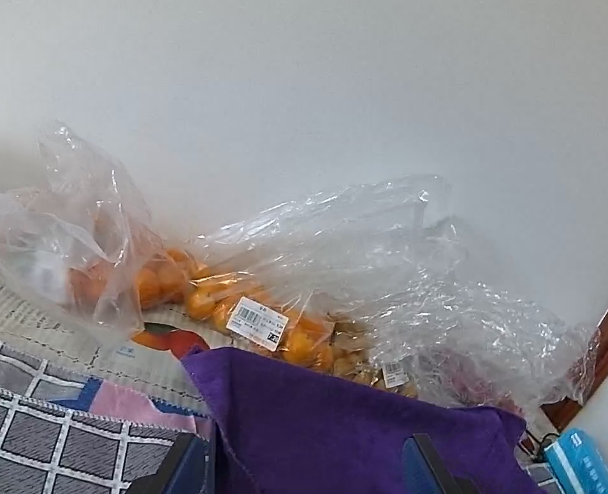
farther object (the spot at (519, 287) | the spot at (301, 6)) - The spot at (519, 287)
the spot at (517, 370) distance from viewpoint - 38.1 cm
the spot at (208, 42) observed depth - 38.4 cm
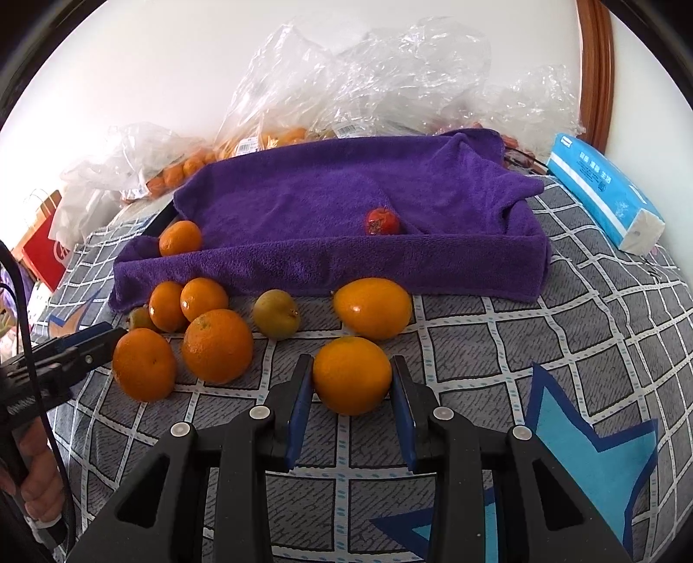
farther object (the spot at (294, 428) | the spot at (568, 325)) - The spot at (568, 325)
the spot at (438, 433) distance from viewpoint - 7.0 cm
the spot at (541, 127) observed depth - 27.7 cm
